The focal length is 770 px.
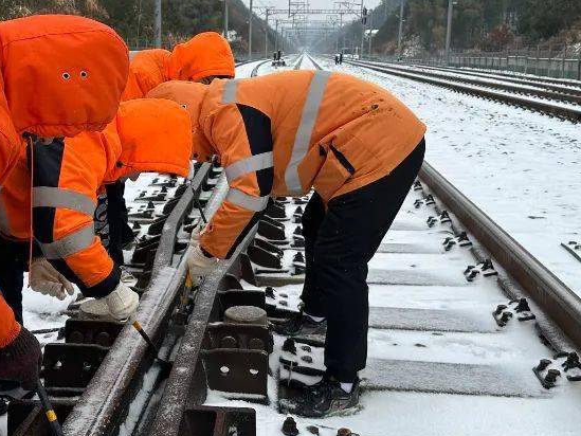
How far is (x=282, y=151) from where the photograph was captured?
3.55 metres

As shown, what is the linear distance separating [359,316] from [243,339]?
506 mm

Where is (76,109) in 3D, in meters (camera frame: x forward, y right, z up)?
(1.92, -0.55, 0.28)

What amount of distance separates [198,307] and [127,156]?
80 cm

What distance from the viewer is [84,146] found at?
9.71ft

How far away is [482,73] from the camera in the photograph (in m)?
43.0

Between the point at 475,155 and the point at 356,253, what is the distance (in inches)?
283

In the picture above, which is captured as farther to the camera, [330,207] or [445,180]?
[445,180]

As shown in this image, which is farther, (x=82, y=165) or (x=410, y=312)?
(x=410, y=312)

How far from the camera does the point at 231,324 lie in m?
3.36

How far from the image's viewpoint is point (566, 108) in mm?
15708

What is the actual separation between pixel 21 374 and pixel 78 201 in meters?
0.82

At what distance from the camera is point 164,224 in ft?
17.8

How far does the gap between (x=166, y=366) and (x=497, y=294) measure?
2.21 m

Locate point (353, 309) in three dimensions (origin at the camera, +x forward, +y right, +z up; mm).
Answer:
(3339, 266, -390)

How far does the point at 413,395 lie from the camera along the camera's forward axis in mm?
3310

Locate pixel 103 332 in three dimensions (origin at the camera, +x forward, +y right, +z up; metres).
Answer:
(3.34, -0.83, -0.50)

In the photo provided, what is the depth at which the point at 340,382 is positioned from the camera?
3251 mm

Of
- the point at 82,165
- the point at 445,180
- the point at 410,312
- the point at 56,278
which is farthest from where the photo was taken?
the point at 445,180

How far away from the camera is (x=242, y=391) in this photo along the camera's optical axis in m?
3.19

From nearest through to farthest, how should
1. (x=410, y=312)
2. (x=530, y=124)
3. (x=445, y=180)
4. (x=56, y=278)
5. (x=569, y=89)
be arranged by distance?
(x=56, y=278) → (x=410, y=312) → (x=445, y=180) → (x=530, y=124) → (x=569, y=89)

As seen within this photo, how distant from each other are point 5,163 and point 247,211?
163 cm

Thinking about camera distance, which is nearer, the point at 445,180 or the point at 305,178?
the point at 305,178
